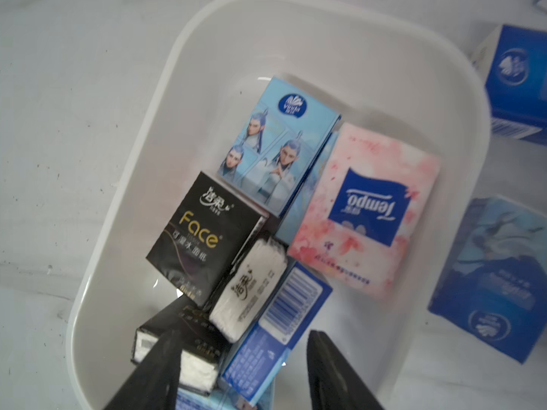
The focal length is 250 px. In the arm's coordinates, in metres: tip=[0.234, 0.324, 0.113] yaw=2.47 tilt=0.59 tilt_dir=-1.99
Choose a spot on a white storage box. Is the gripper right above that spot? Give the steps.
White storage box: pixel (321, 31)
Going straight down, the gripper lands at: (257, 316)
Error right in the picture ≈ 0.036 m
Error up in the picture ≈ 0.144 m
Picture right, in the arm's axes = (cos(yaw), sin(yaw)) = (cos(2.47), sin(2.47)) = (-0.783, 0.622)
Picture up, in the arm's axes = (-sin(yaw), cos(yaw)) = (-0.622, -0.783)
Move = error right × picture right + error up × picture up = 0.036 × (-0.783, 0.622) + 0.144 × (-0.622, -0.783) = (-0.118, -0.090) m
Target = tip + move = (0.234, 0.324) + (-0.118, -0.090) = (0.116, 0.234) m
Distance to move = √((-0.118)² + (-0.090)²) = 0.148 m
Lined up (within 0.02 m)? 0.148 ≥ 0.02, so no
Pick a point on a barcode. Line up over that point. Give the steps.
Barcode: pixel (279, 319)
Going straight down, the gripper lands at: (257, 316)
Error right in the picture ≈ 0.010 m
Error up in the picture ≈ -0.003 m
Picture right, in the arm's axes = (cos(yaw), sin(yaw)) = (cos(2.47), sin(2.47)) = (-0.783, 0.622)
Picture up, in the arm's axes = (-sin(yaw), cos(yaw)) = (-0.622, -0.783)
Move = error right × picture right + error up × picture up = 0.010 × (-0.783, 0.622) + (-0.003) × (-0.622, -0.783) = (-0.006, 0.009) m
Target = tip + move = (0.234, 0.324) + (-0.006, 0.009) = (0.228, 0.333) m
Distance to move = √((-0.006)² + 0.009²) = 0.011 m
Lined up already (within 0.02 m)? 0.011 < 0.02, so yes
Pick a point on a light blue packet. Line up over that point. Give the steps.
Light blue packet: pixel (277, 143)
Going straight down, the gripper lands at: (257, 316)
Error right in the picture ≈ 0.010 m
Error up in the picture ≈ 0.092 m
Picture right, in the arm's axes = (cos(yaw), sin(yaw)) = (cos(2.47), sin(2.47)) = (-0.783, 0.622)
Picture up, in the arm's axes = (-sin(yaw), cos(yaw)) = (-0.622, -0.783)
Move = error right × picture right + error up × picture up = 0.010 × (-0.783, 0.622) + 0.092 × (-0.622, -0.783) = (-0.065, -0.066) m
Target = tip + move = (0.234, 0.324) + (-0.065, -0.066) = (0.169, 0.258) m
Distance to move = √((-0.065)² + (-0.066)²) = 0.093 m
Lined up already (within 0.02 m)? 0.093 ≥ 0.02, so no
